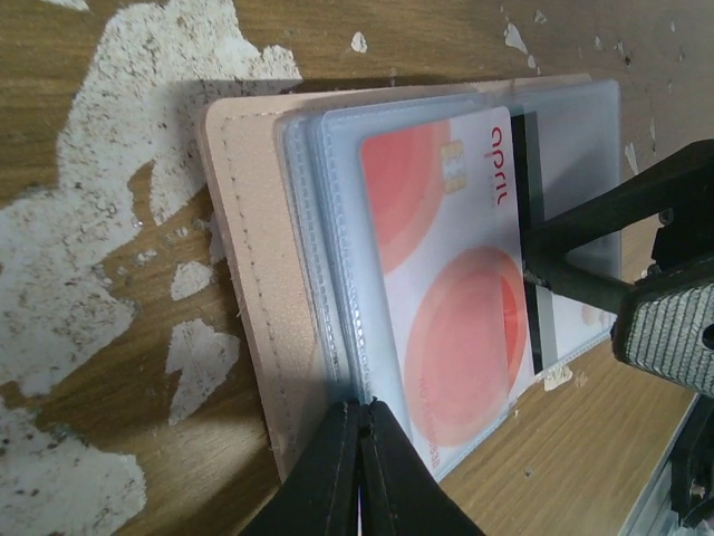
[request] Find the distance between the bench at (x=67, y=56) and the camera.
[A] 11 centimeters
[B] 21 centimeters
[C] 6 centimeters
[reply] C
[request] If I'm looking through this camera, how far away is point (x=671, y=444)?
[A] 7 centimeters
[B] 15 centimeters
[C] 64 centimeters
[D] 31 centimeters
[reply] D
[request] how far away is point (x=335, y=296) from the camera in this shot
[A] 19 centimeters
[B] 9 centimeters
[C] 6 centimeters
[D] 13 centimeters
[reply] B
[request] How far is the bench at (x=67, y=56) to point (x=335, y=296)?
[A] 1 centimeter
[B] 12 centimeters
[C] 6 centimeters
[D] 3 centimeters
[reply] C
